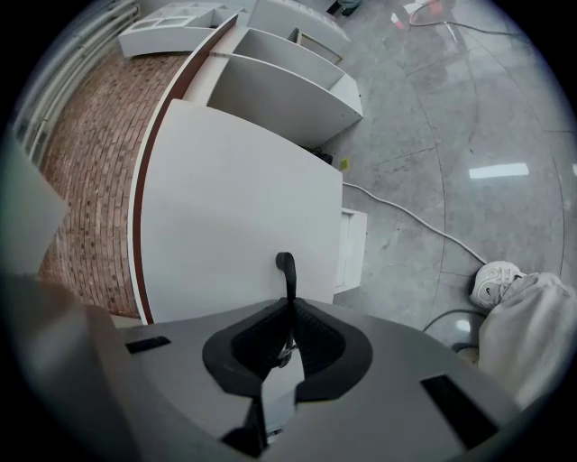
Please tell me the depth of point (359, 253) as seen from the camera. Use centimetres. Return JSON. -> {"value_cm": 55.2}
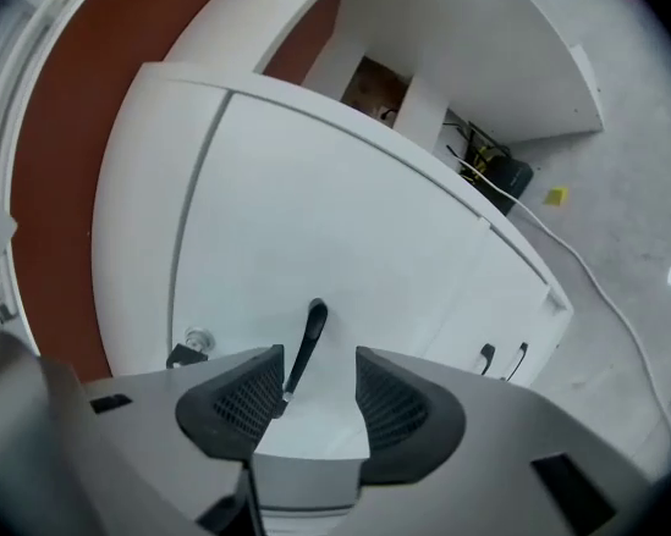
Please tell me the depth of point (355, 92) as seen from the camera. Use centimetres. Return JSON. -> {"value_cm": 52.0}
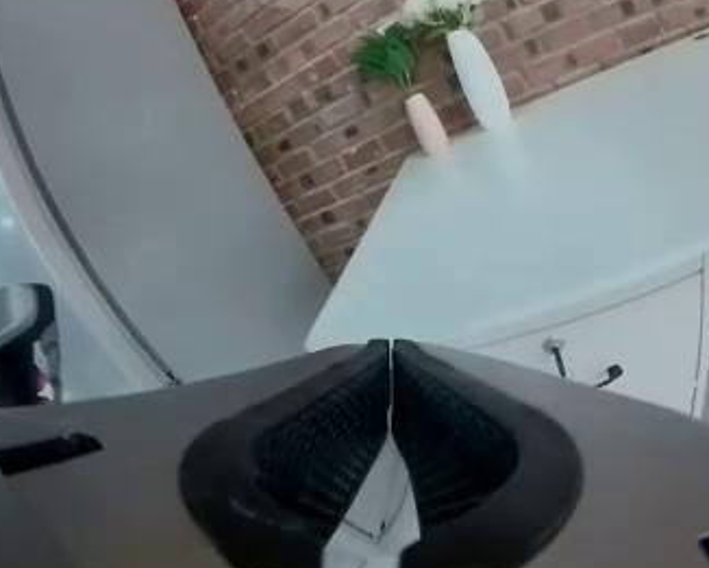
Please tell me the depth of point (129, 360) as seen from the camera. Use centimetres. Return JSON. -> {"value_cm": 45.0}
